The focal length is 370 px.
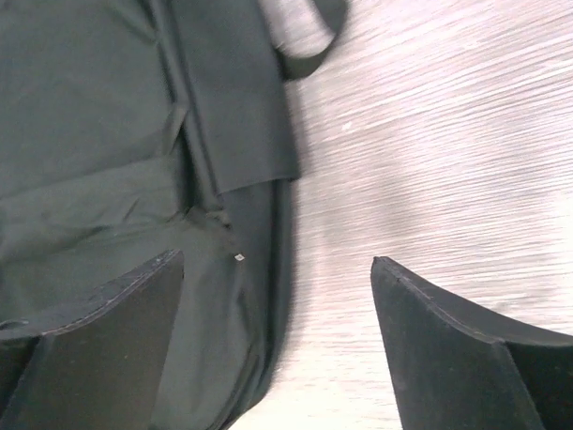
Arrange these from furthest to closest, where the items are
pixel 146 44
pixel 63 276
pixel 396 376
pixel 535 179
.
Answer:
1. pixel 63 276
2. pixel 146 44
3. pixel 535 179
4. pixel 396 376

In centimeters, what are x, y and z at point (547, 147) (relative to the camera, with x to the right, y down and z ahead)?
(15.8, -4.1, 22.2)

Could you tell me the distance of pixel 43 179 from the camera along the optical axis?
0.959ft

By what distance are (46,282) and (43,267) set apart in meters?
0.01

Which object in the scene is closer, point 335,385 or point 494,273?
point 494,273

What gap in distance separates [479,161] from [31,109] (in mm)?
346

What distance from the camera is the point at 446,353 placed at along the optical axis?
3.28 inches

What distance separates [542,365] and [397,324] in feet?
0.22

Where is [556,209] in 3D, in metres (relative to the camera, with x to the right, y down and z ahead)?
(0.163, -0.003, 0.221)

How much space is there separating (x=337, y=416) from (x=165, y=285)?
0.22 m

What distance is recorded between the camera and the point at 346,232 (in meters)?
0.28

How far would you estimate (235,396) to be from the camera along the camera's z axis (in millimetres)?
274

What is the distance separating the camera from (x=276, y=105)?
259mm

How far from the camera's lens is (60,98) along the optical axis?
0.947 feet

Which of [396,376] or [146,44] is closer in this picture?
[396,376]

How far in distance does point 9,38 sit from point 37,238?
0.17 metres

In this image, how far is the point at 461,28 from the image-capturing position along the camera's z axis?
0.794 feet

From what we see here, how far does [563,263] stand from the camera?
219mm

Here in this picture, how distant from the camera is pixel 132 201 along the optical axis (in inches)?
10.35

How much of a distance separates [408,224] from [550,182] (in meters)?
0.09

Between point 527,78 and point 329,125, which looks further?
point 329,125

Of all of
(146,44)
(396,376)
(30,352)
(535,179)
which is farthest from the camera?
(146,44)

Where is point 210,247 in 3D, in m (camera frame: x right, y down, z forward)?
(-0.054, 0.023, 0.261)
